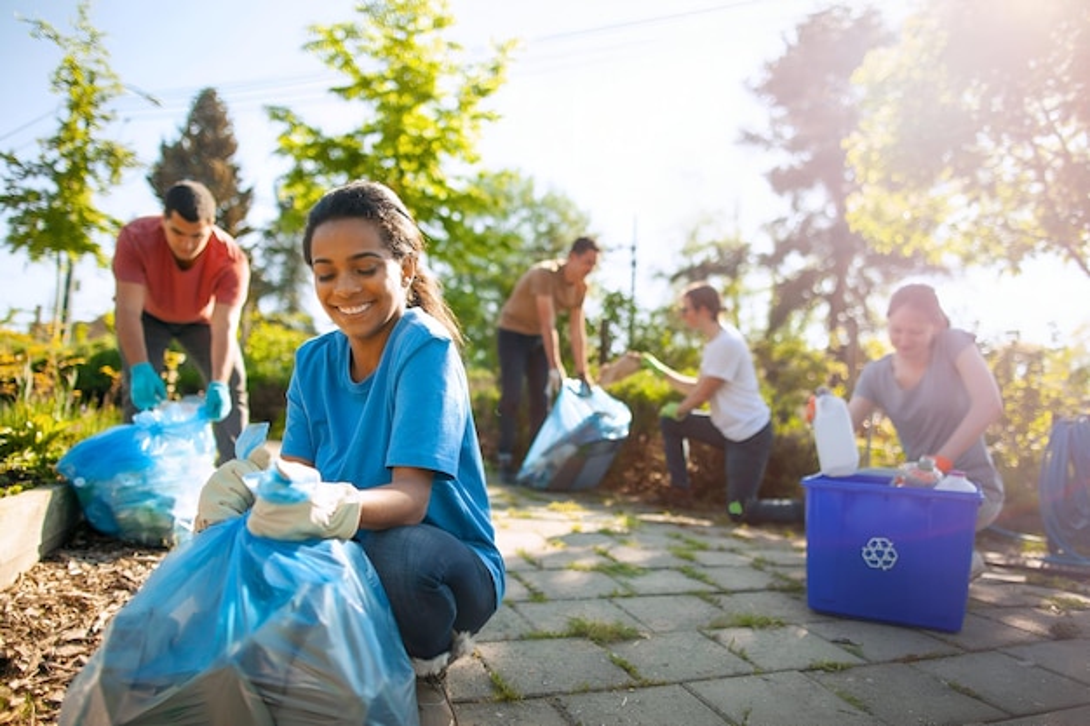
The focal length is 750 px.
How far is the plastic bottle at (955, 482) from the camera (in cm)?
253.5
